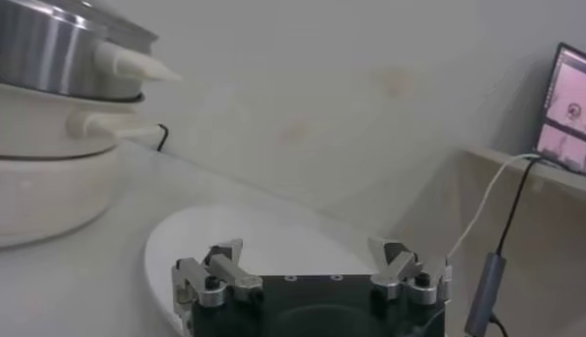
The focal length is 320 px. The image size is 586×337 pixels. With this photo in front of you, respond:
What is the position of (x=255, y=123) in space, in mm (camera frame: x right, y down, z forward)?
(-78, -94, 671)

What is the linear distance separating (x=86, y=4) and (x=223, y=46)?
16.21 inches

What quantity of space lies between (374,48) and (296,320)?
62.1cm

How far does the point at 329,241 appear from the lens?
0.515 metres

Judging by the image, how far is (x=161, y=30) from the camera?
633 mm

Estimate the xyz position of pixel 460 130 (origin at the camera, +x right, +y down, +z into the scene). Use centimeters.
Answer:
(36.3, -8.2, 68.7)

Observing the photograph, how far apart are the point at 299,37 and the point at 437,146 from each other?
37.4 centimetres

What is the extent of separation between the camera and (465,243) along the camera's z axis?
0.708 meters

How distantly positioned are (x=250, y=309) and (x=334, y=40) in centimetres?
60.4

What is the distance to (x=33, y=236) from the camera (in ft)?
0.933

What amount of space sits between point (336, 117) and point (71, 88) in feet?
1.647

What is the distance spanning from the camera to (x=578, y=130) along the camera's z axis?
0.632m

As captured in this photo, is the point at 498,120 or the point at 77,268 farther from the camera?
the point at 498,120

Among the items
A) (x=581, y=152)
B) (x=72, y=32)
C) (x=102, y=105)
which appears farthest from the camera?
(x=581, y=152)

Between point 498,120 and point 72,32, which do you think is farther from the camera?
point 498,120

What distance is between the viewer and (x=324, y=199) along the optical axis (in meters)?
0.711

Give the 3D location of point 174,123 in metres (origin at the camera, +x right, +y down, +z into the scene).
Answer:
(-0.247, -0.094, 0.664)

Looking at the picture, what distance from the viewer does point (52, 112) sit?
0.817 feet

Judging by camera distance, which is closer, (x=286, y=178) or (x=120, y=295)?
(x=120, y=295)

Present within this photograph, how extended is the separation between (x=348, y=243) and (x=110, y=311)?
0.425m

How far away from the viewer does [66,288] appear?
0.265 m

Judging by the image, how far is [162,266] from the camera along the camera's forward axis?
1.008 ft

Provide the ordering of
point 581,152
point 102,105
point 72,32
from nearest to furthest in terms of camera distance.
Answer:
point 72,32
point 102,105
point 581,152
